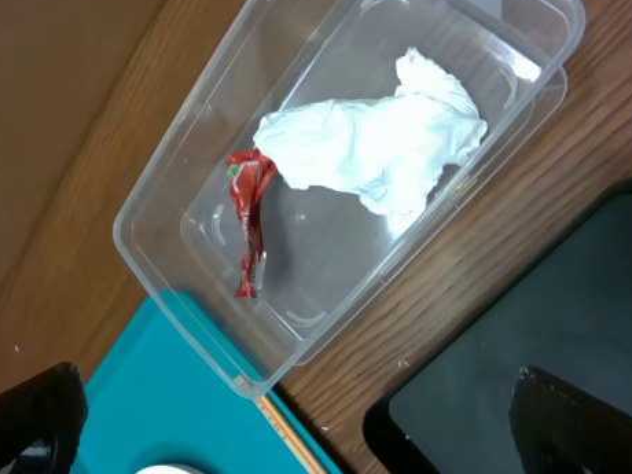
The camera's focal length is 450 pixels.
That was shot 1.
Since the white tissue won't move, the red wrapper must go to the right in the image to meet it.
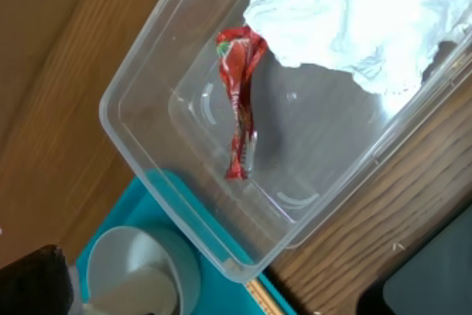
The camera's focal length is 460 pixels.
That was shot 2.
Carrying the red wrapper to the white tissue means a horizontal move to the right in the frame.
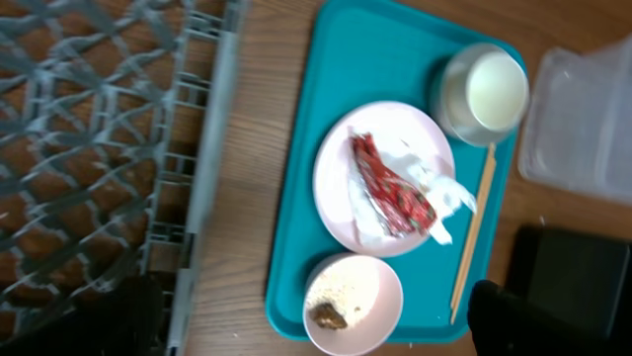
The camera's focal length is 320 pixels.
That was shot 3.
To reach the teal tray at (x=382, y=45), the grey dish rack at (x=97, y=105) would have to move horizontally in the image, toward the right.
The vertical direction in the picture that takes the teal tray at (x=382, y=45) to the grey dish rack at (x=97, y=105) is down.
